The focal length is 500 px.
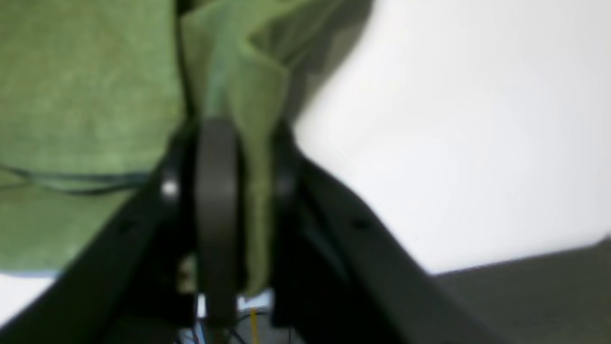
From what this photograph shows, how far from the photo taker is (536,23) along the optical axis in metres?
0.157

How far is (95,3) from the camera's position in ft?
0.451

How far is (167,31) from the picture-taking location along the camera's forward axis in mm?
134

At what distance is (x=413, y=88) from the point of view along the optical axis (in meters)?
0.159

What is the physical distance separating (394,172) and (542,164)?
0.140 feet

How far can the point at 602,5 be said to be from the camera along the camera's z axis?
156mm

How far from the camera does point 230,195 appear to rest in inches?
3.53

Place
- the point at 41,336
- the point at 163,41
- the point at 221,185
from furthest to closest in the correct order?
the point at 163,41 > the point at 221,185 > the point at 41,336

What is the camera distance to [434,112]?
158 mm

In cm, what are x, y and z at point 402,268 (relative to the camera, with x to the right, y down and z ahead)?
(1.4, 1.4, 7.4)

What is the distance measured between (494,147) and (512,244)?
0.096ft

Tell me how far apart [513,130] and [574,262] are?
84.2cm

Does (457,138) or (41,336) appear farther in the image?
(457,138)

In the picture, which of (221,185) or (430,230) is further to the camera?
(430,230)

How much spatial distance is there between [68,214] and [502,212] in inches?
5.07

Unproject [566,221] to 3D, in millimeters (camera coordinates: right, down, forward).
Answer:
(75, 15, 154)

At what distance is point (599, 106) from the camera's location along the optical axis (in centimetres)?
15.5

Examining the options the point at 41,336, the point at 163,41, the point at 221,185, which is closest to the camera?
the point at 41,336

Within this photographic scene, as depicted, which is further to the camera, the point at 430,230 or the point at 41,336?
the point at 430,230

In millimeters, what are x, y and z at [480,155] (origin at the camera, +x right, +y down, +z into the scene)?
(52, -5, 157)

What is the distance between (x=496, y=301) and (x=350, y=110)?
833mm

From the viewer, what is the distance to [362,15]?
0.160 m
